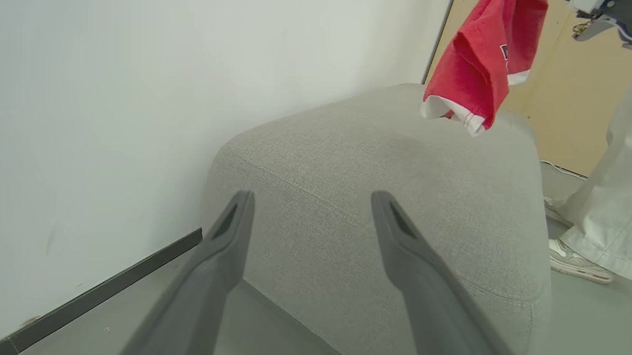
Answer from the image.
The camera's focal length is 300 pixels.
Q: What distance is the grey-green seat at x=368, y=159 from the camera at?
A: roughly 0.476 m
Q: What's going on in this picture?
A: An open gripper faces a large grey upholstered seat beside a white wall, with a red and white cloth hanging above it and part of a person in pale trousers and shoes at the right.
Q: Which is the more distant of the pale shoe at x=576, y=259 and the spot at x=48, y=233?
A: the pale shoe at x=576, y=259
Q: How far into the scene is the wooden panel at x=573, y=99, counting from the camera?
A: roughly 1.334 m
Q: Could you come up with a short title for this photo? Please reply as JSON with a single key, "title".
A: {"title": "Red Cloth Above a Grey Padded Seat"}
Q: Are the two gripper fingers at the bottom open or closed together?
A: Open, spread apart
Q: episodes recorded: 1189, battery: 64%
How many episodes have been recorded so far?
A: So far, 1189 episodes have been recorded.
